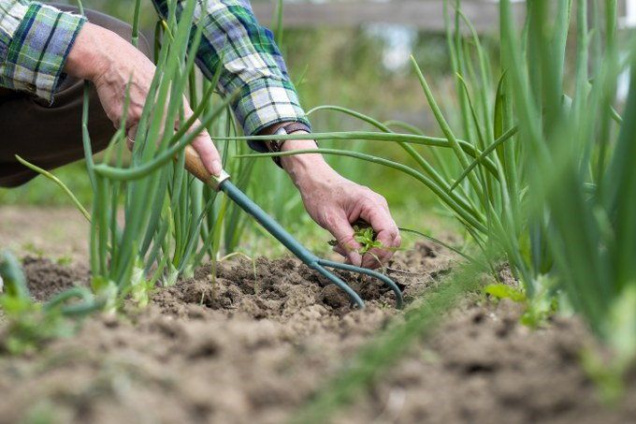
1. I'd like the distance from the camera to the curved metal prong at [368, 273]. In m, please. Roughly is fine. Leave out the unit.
1.15
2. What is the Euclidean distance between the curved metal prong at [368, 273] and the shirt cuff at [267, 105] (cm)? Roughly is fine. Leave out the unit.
28
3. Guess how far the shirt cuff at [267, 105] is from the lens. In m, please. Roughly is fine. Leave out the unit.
1.32
